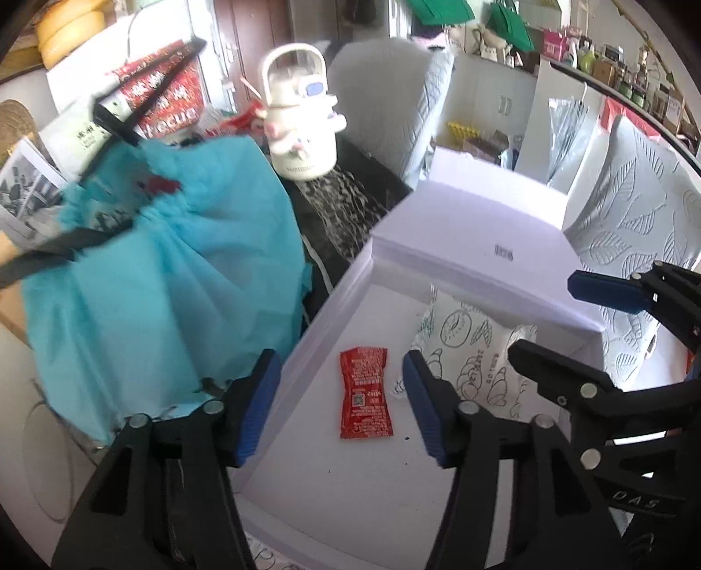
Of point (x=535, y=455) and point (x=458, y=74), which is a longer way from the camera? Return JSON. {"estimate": "point (x=458, y=74)"}
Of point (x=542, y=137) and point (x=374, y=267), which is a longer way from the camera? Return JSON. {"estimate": "point (x=542, y=137)"}
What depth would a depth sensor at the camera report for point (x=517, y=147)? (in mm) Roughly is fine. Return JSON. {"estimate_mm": 1306}
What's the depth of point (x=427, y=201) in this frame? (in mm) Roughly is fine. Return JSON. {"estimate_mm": 290}
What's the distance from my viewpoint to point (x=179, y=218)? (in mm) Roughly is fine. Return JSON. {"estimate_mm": 103}
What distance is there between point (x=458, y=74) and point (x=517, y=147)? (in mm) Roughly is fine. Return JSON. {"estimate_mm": 734}
